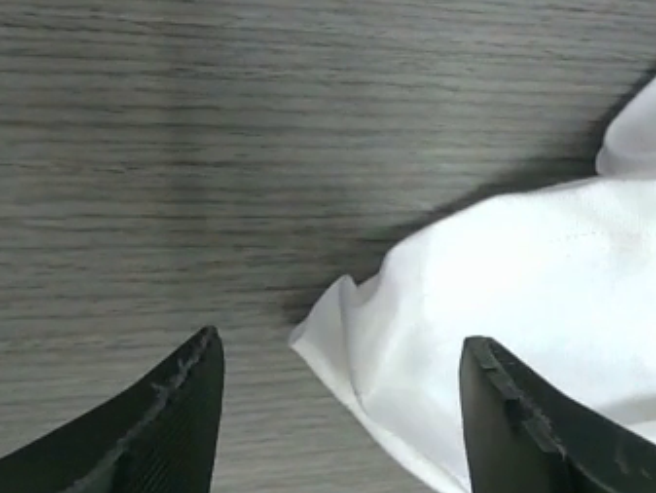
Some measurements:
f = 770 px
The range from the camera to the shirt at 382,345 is 6.7 inches.
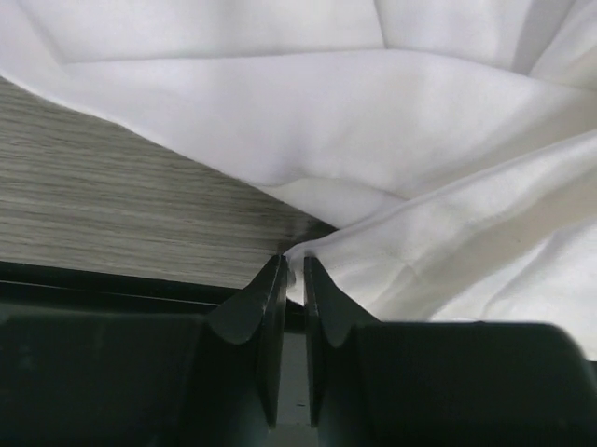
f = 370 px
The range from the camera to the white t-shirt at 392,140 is 4.7 inches.
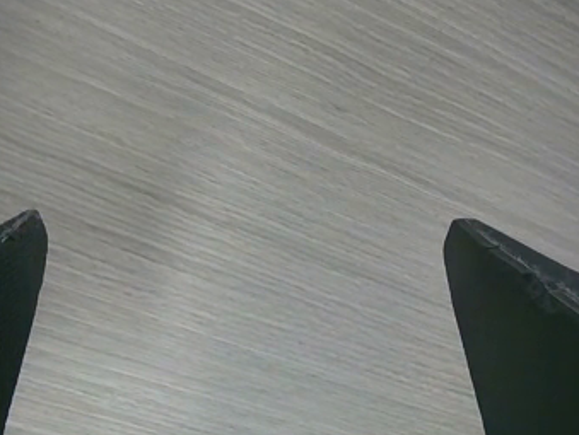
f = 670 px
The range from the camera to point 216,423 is 14.1 inches.
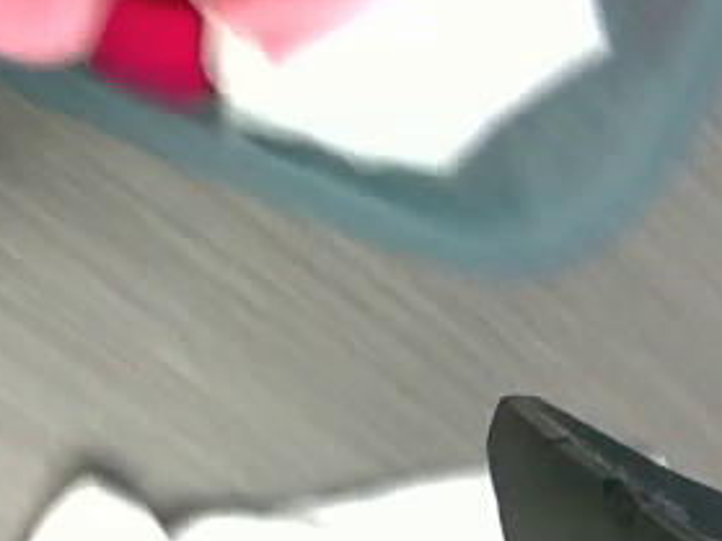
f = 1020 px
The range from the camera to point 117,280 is 14.3 inches.
